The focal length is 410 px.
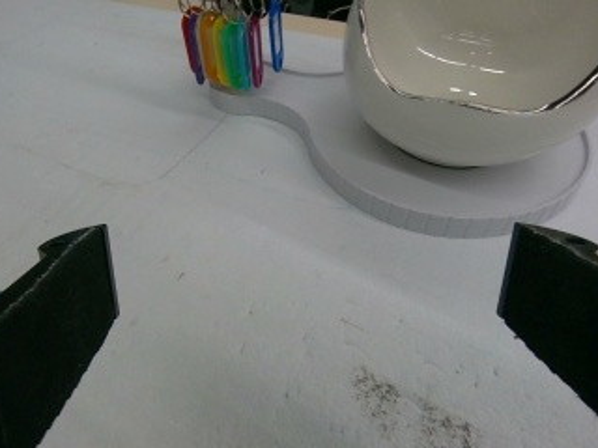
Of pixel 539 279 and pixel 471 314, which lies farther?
pixel 471 314

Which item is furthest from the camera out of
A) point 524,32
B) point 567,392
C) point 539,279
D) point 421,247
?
point 524,32

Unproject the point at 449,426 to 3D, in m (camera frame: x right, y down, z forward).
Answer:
(0.058, 0.078, 0.162)

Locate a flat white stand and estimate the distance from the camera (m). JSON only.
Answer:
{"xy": [428, 187], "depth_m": 0.230}

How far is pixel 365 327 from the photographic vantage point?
189mm

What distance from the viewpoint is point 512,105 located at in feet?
0.81

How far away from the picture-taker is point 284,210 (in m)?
0.24

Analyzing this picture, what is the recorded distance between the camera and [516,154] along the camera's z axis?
0.20 m

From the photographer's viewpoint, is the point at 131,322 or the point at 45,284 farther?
the point at 131,322

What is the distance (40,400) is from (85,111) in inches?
11.85

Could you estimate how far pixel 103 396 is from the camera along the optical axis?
0.543 ft

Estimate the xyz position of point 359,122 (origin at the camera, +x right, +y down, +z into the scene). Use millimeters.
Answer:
(39, -66, 269)

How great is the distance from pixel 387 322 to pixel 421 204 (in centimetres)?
6.8

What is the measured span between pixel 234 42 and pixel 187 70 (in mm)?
107

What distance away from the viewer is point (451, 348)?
0.18 m

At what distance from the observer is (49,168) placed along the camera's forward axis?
26.1cm

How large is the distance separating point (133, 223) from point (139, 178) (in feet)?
0.13

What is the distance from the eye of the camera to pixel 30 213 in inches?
9.20
